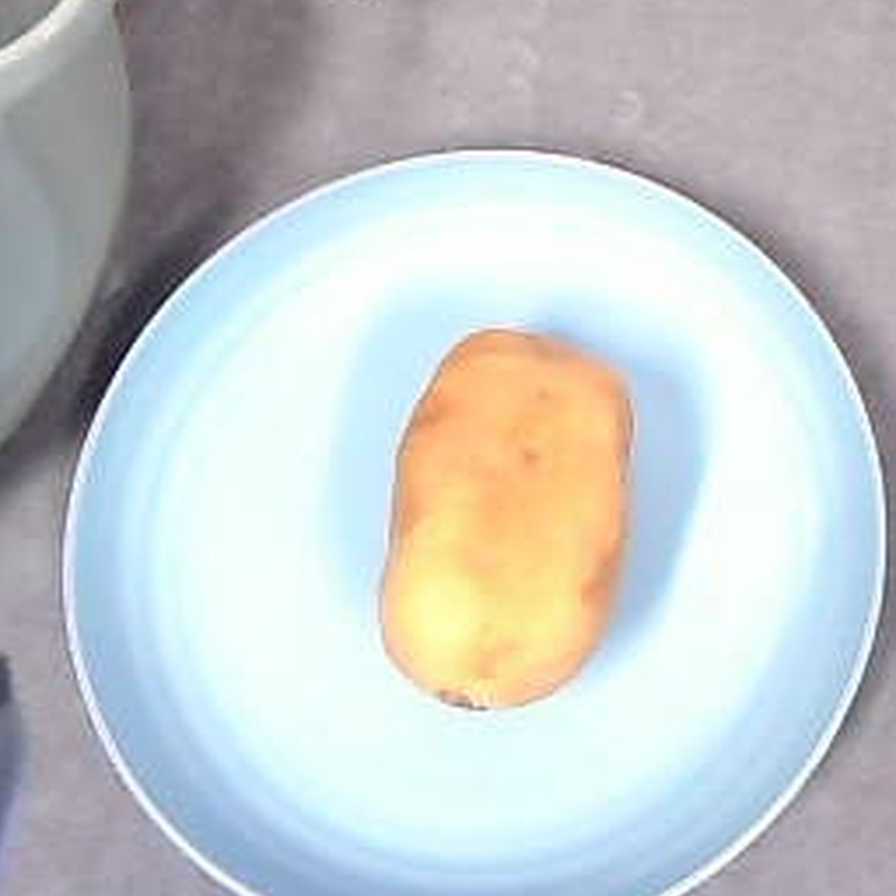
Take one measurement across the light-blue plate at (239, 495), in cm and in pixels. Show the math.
Actual span ≈ 19.8 cm
Opposite edges: (68, 554), (883, 554)
Span in pixels = 883 - 68 = 815 px
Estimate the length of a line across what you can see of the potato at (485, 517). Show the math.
Actual span ≈ 5.2 cm
Opposite edges: (395, 507), (624, 534)
Span in pixels = √((624 - 395)² + (534 - 507)²) = 231 px
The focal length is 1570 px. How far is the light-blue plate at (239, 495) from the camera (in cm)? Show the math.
Depth = focal length · actual span / span in pixels = 1570 · 19.8 / 815 = 38.1 cm
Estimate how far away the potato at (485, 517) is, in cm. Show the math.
Depth = focal length · actual span / span in pixels = 1570 · 5.2 / 231 = 35.3 cm
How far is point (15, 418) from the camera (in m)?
0.394
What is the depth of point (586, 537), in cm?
35.2
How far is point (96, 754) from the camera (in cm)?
39.7
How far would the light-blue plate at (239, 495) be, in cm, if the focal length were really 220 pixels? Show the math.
Depth = focal length · actual span / span in pixels = 220 · 19.8 / 815 = 5.3 cm
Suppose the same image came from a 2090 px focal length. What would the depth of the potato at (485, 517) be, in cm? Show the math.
Depth = focal length · actual span / span in pixels = 2090 · 5.2 / 231 = 47.0 cm
